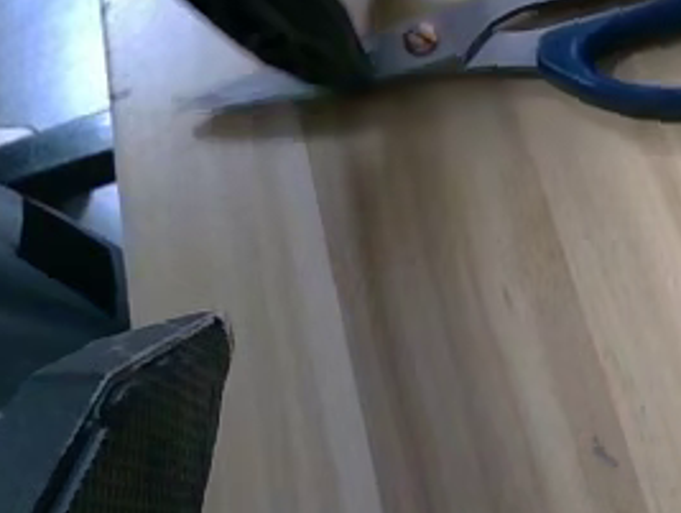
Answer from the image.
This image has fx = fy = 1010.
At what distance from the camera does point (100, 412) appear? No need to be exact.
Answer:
3in.
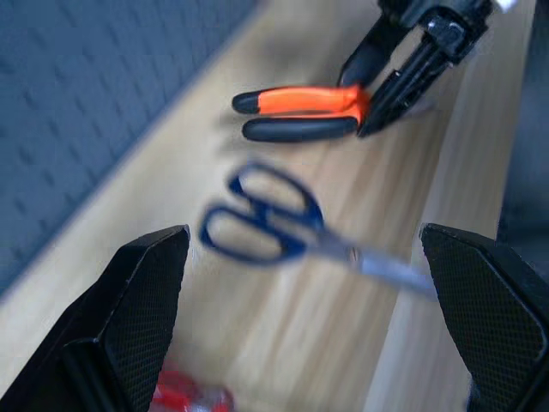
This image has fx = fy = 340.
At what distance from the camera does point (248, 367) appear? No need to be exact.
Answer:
7in.
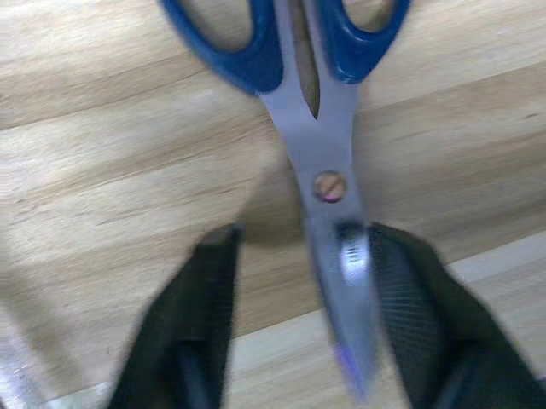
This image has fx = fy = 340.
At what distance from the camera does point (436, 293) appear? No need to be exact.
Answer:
3in.
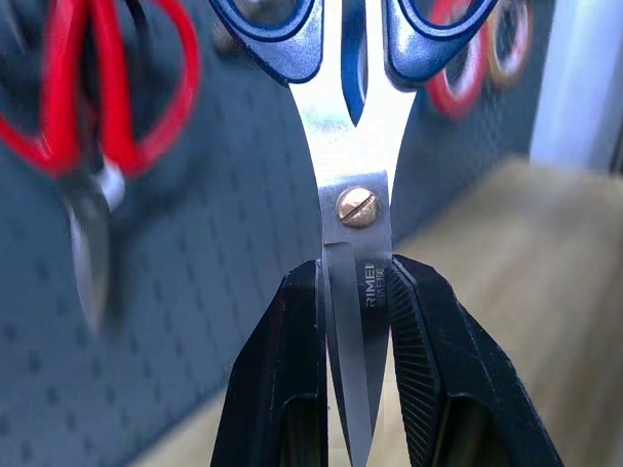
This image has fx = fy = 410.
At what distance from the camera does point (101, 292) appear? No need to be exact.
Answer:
9in.
